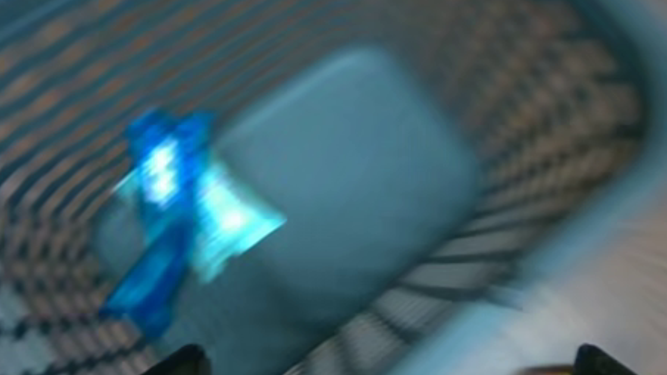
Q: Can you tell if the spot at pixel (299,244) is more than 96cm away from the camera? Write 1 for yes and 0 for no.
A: 0
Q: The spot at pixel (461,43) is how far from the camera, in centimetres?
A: It's 40cm away.
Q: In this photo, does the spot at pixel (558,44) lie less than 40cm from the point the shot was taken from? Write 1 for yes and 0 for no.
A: 1
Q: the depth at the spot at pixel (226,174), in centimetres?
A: Roughly 48cm from the viewpoint.
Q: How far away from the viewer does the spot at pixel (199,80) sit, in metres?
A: Around 0.41m.
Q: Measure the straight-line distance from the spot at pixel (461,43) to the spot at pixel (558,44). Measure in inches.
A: About 4in, straight-line.
